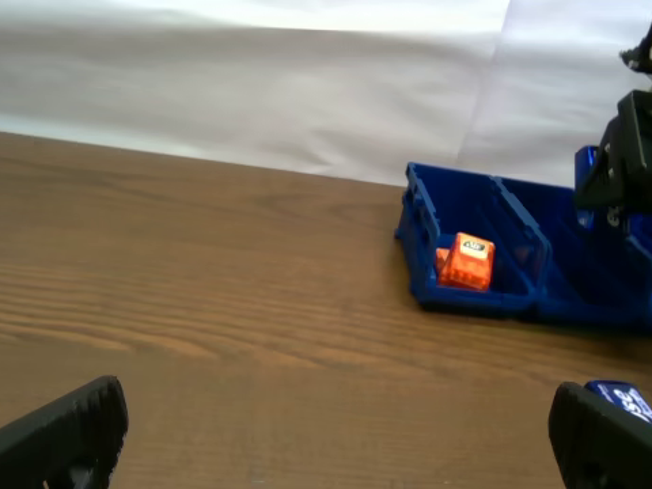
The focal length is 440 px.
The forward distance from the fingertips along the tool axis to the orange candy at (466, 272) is 0.271 m.
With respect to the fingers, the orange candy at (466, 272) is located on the right.
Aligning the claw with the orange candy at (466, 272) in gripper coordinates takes 0.103 m to the right and 0.119 m down.
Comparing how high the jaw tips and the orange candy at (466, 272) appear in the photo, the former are lower.
